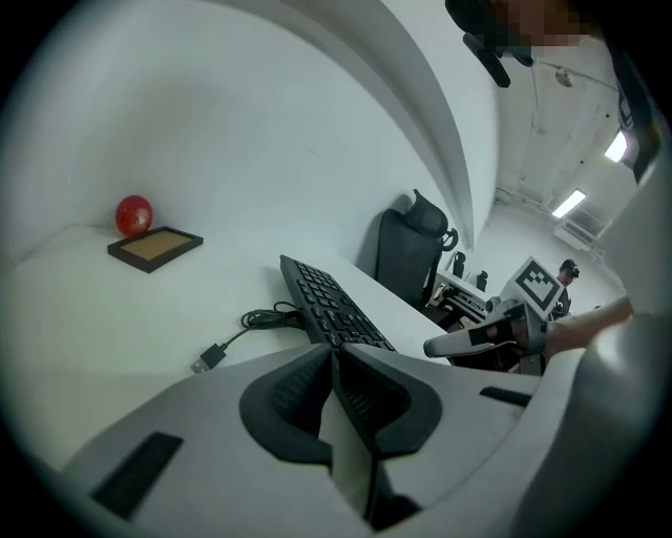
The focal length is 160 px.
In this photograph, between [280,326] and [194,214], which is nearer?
[280,326]

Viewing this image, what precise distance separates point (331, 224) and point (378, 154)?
1.094ft

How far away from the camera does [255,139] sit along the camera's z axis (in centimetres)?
29.2

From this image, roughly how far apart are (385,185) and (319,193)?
0.336m

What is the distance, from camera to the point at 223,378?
50 millimetres

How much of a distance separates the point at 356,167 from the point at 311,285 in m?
0.473

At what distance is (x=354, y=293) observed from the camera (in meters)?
0.367

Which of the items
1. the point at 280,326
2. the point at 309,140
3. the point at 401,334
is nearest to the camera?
the point at 280,326

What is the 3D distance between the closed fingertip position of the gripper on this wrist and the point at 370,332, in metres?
0.100

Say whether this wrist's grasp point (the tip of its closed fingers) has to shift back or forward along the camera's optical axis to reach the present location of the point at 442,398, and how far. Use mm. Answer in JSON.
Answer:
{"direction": "back", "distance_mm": 69}

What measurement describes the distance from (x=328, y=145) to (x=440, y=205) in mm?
1124

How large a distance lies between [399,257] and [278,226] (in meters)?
0.606

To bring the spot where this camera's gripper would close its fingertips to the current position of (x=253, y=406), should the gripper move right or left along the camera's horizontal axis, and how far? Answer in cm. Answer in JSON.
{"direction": "left", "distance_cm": 3.7}

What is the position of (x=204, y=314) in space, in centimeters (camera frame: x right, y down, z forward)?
(-16.1, 5.7, 15.5)

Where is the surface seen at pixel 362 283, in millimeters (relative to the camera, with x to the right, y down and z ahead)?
(73, 44, 445)

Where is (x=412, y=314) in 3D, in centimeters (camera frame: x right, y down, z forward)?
(19.0, 12.0, 37.2)

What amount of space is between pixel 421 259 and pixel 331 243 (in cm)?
59.8

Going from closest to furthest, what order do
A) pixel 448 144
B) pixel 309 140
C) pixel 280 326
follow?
pixel 280 326 < pixel 309 140 < pixel 448 144

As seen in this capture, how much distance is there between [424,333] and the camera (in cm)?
30.9

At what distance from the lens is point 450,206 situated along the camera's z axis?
1.286 meters

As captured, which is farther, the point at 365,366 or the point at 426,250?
the point at 426,250

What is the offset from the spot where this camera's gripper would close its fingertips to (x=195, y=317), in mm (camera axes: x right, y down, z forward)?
(-173, 6, 35)

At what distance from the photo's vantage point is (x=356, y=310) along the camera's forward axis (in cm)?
24.0

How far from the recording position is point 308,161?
1.305ft

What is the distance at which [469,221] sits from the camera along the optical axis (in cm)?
172.5

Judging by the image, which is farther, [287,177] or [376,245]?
[376,245]

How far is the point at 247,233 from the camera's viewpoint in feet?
1.298
